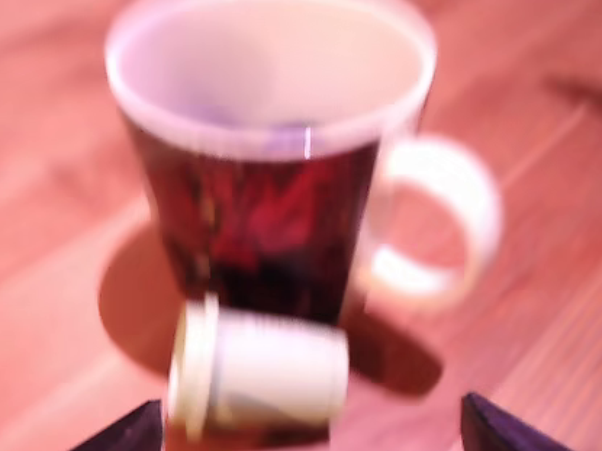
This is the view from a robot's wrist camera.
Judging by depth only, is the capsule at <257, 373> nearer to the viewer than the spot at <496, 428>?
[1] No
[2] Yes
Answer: [1] No
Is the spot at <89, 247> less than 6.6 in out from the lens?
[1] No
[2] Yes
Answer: [1] No
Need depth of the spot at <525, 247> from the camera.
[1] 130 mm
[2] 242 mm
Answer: [2] 242 mm
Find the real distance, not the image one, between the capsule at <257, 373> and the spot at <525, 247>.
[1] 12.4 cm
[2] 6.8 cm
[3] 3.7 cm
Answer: [1] 12.4 cm
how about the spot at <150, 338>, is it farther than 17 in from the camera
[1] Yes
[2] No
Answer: [2] No
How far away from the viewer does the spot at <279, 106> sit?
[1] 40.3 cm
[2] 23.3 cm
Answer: [2] 23.3 cm
